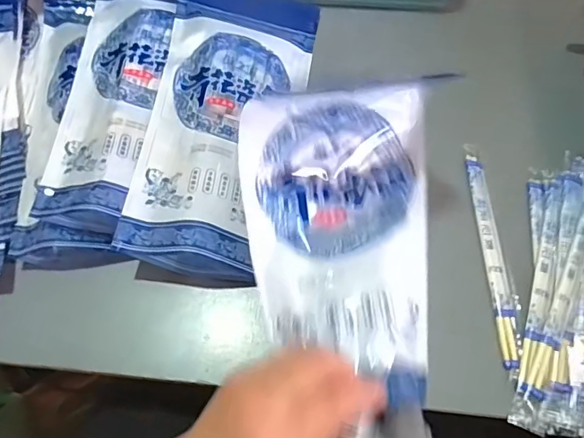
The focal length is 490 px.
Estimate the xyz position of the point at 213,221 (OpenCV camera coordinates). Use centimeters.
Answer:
(-6.3, 0.2, 39.6)

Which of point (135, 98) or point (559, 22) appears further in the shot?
point (559, 22)

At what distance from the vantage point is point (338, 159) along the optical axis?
0.39 metres

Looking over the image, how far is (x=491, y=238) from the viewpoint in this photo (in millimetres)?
428

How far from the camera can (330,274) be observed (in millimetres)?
354

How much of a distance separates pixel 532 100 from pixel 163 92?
14.91 inches

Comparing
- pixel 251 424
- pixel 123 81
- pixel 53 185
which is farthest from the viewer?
pixel 123 81

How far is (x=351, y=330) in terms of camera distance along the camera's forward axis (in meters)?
0.32

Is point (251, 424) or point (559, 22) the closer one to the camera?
point (251, 424)

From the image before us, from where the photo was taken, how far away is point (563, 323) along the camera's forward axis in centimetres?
38.8

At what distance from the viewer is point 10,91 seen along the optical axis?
0.48 metres

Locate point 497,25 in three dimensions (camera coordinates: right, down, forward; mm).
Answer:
(230, -217, 550)

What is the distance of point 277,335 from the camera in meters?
0.33

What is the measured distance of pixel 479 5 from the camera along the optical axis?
56.0 centimetres

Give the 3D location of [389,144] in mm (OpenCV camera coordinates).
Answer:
(78, -59, 393)

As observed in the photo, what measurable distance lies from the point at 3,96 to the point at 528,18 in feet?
1.81

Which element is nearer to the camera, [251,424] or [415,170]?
[251,424]

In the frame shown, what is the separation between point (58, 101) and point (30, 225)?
128 mm

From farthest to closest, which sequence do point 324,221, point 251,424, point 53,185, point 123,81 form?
1. point 123,81
2. point 53,185
3. point 324,221
4. point 251,424

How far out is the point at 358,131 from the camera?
1.276ft

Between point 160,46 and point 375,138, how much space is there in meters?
0.24

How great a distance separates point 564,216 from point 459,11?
11.05 inches

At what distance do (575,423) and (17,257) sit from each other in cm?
46.2
